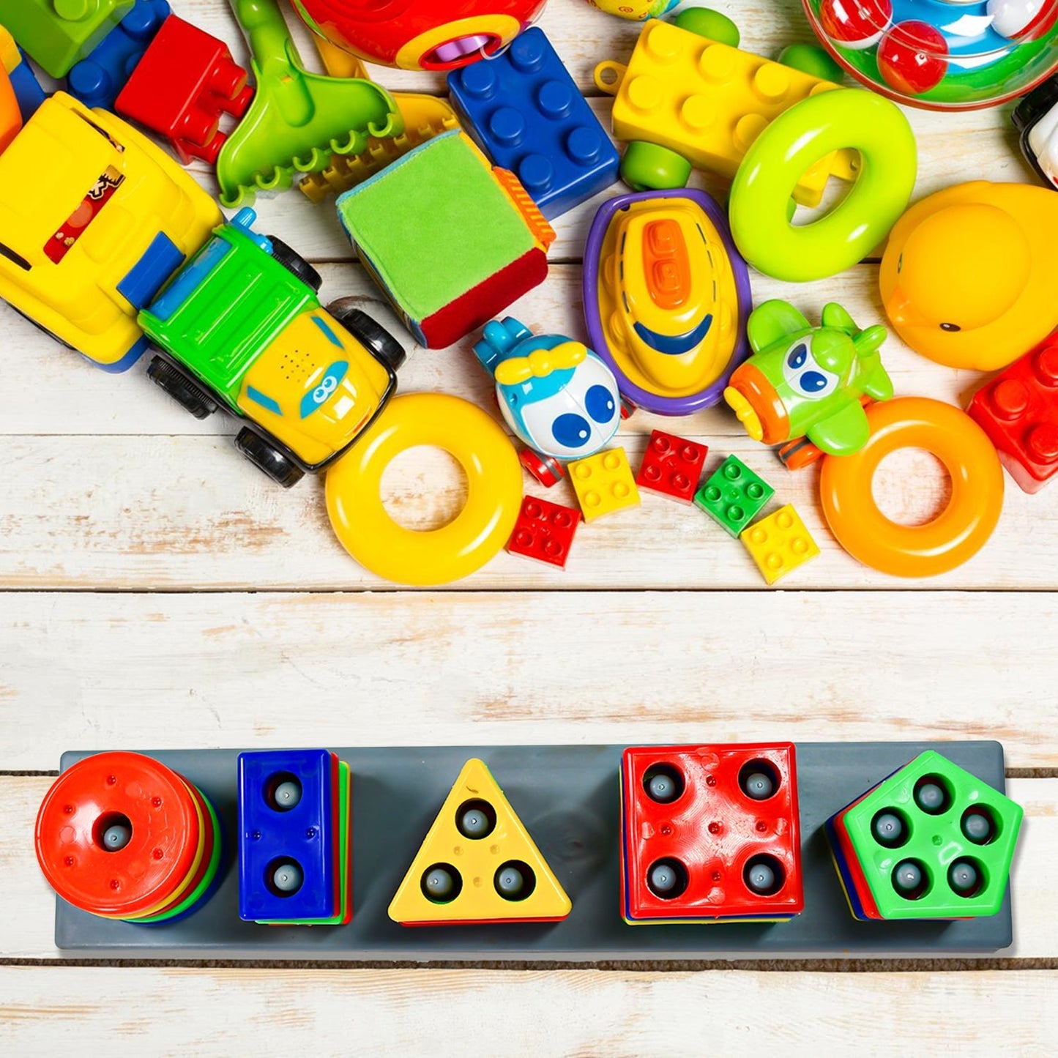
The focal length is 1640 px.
To fit around the yellow toy building brick seen at 709,102, the fingers should spread 2.6 in.
To fit around the green and yellow toy truck seen at 270,352, the fingers should spread 3.1 in.
The real-world width of the yellow ring toy seen at 458,534 is close to 3.3 in.
